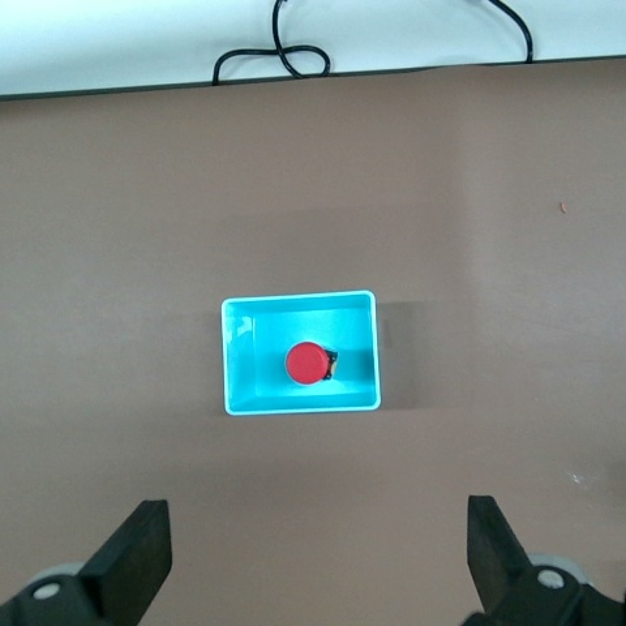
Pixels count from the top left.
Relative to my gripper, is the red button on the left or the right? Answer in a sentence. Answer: Aligning the TCP with the red button requires a shift to the left.
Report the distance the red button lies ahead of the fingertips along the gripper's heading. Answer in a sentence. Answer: In the gripper's forward direction, the gap from the tips to the red button measures 29.0 centimetres.
